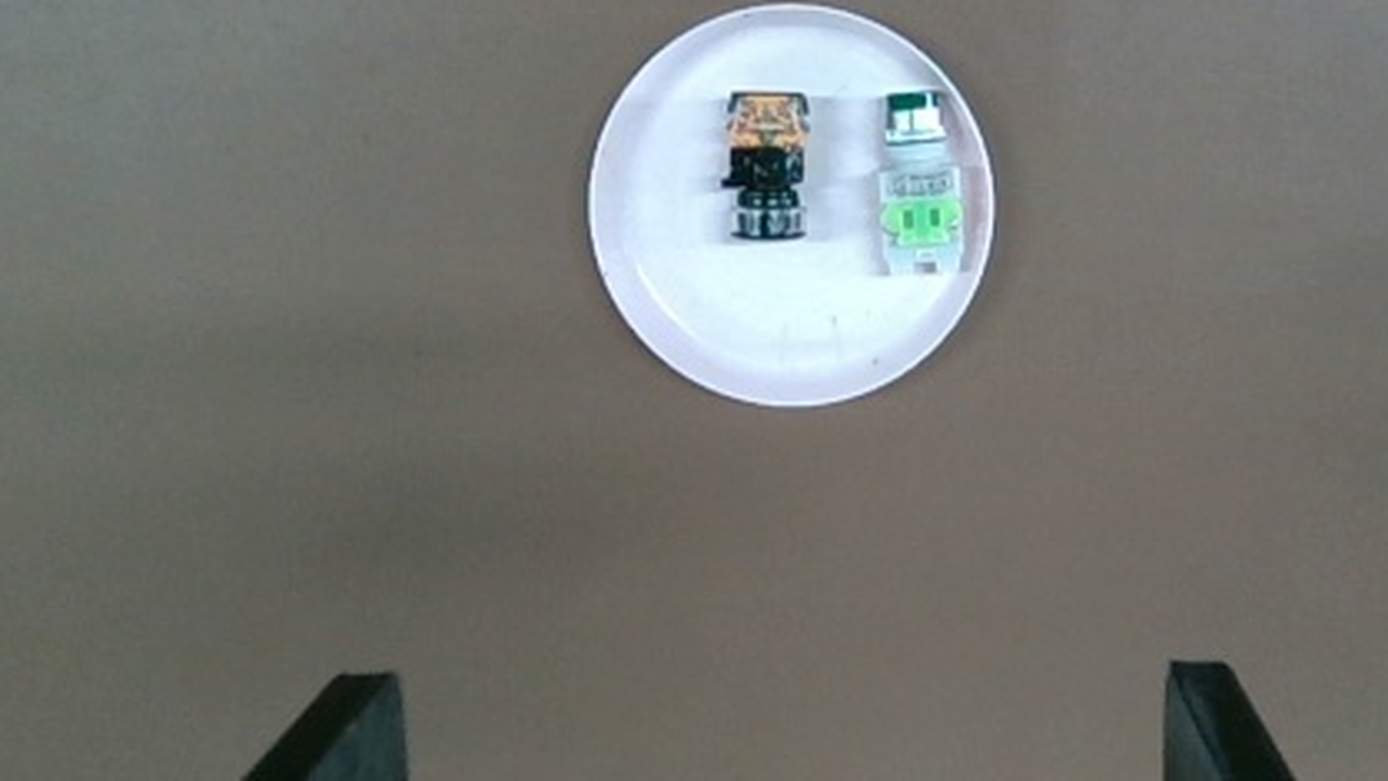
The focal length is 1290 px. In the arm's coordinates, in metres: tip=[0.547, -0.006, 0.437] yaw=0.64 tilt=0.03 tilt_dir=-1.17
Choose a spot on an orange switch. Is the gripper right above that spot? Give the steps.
Orange switch: at (768, 164)
Spot straight below the gripper: (859, 237)
Gap right in the picture ~ -0.039 m
Gap up in the picture ~ 0.036 m
Picture right, in the arm's axes = (cos(yaw), sin(yaw)) = (cos(0.64), sin(0.64)) = (0.802, 0.597)
Picture up, in the arm's axes = (-sin(yaw), cos(yaw)) = (-0.597, 0.802)
Move = gap right * picture right + gap up * picture up = -0.039 * (0.802, 0.597) + 0.036 * (-0.597, 0.802) = (-0.053, 0.006) m
New position = tip + move = (0.547, -0.006) + (-0.053, 0.006) = (0.494, 0.000) m
Distance to move = sqrt((-0.053)**2 + 0.006**2) = 0.053 m
Lined up (within 0.02 m)? 0.053 >= 0.02, so no
